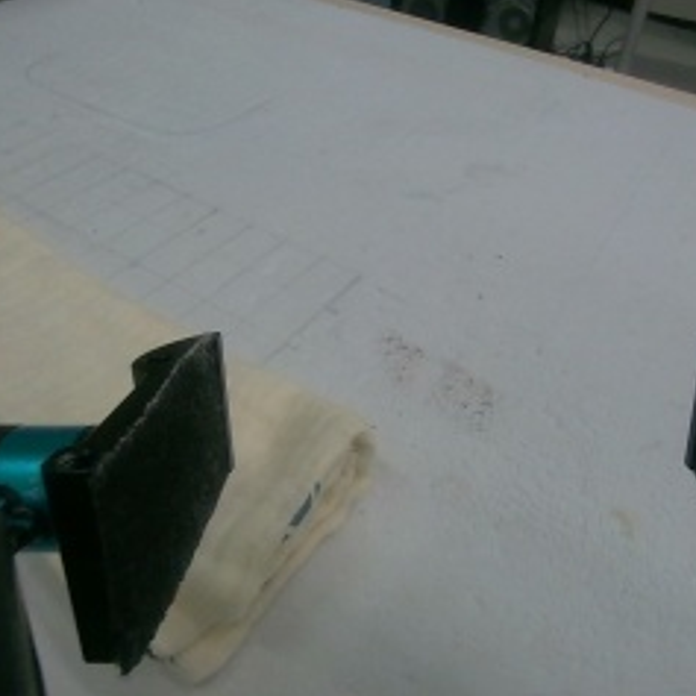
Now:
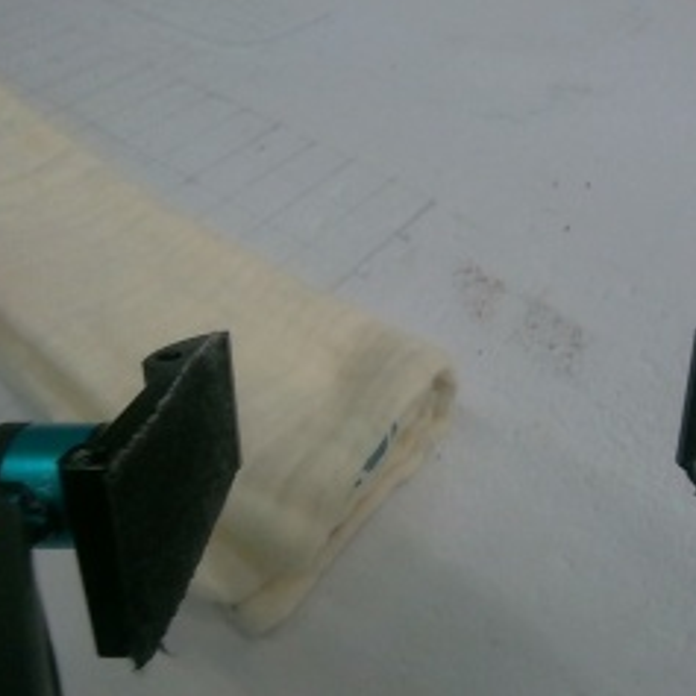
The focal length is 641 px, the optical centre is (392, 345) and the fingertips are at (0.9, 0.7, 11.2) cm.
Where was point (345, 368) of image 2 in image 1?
[276, 436]
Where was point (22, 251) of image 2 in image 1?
out of view
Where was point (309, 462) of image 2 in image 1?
[243, 521]
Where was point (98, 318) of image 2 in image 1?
[52, 399]
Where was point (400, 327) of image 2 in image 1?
[327, 395]
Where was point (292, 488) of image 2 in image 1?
[227, 546]
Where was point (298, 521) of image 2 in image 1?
[232, 575]
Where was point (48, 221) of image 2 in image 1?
[3, 309]
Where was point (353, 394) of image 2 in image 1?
[283, 459]
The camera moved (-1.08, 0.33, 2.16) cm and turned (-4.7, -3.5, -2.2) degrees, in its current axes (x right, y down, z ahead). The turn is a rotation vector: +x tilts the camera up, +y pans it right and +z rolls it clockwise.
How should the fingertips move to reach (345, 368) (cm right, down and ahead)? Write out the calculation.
Match in image 1: (276, 436)
Lens distortion: small
Without the rotation = (276, 436) rotated by (4.7, 3.5, 2.2) degrees = (314, 379)
Parallax in x = 314 - 345 = -31 px
Pixels from centre = 314 - 392 = -78 px
Depth = (focal length × move right - pixels from centre × move ahead) / parallax = (641 × (-1.08) - (-78) × 2.16) / (-31) = (-692.28 - (-168.48)) / (-31) = -523.8 / (-31) = 16.9 cm
Right of the camera = (x - centre x) × depth / focal length = (345 - 392) × 16.9 / 641 = -1.2 cm
Down from the camera = (y - centre y) × depth / focal length = (368 - 345) × 16.9 / 641 = 0.6 cm
From the fingertips = (right, down, depth) - fingertips = (-1.2, 0.6, 16.9) - (0.9, 0.7, 11.2) = (-2.1, -0.1, 5.7) cm
Between the fingers? no
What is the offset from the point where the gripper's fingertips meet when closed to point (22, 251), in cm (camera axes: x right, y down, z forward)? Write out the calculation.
Match in image 1: out of view, so can't triangulate
Estimated depth ≈ 17.5 cm
Right of the camera = (x - centre x) × depth / focal length = (22 - 392) × 17.5 / 641 = -10.1 cm
Down from the camera = (y - centre y) × depth / focal length = (251 - 345) × 17.5 / 641 = -2.6 cm
From the fingertips = (right, down, depth) - fingertips = (-10.1, -2.6, 17.5) - (0.9, 0.7, 11.2) = (-11.0, -3.3, 6.3) cm
Between the fingers? no
